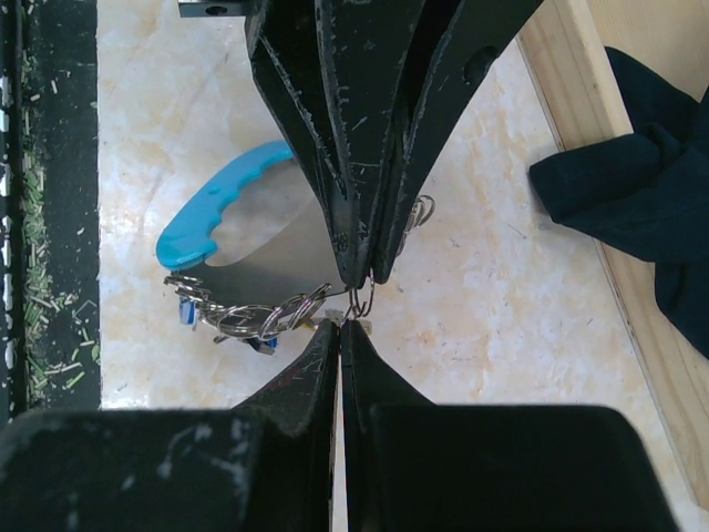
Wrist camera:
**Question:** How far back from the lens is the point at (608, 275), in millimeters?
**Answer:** 359 mm or so.

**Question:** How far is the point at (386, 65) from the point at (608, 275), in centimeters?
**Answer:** Approximately 34.6 cm.

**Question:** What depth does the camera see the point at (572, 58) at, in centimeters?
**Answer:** 29.5 cm or so.

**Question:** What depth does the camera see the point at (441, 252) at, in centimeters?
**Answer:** Depth: 31.2 cm.

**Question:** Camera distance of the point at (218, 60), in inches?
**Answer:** I'd say 10.3 in.

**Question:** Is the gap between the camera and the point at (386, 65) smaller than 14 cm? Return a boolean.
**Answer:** True

